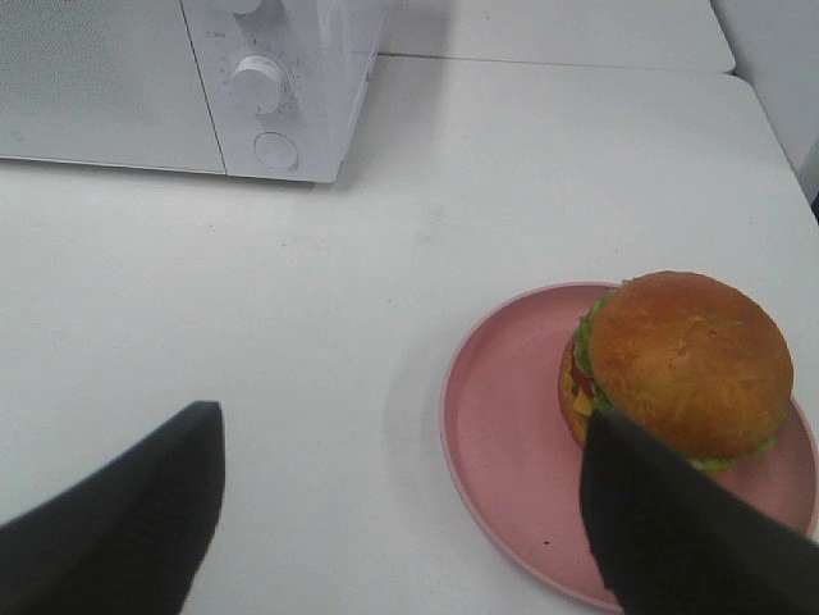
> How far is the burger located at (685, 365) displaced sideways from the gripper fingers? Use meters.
0.129 meters right.
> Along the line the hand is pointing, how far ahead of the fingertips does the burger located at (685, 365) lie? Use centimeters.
15.8 centimeters.
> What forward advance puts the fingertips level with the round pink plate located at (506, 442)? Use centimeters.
22.6 centimeters.
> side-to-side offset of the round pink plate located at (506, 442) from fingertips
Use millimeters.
63 millimeters right.
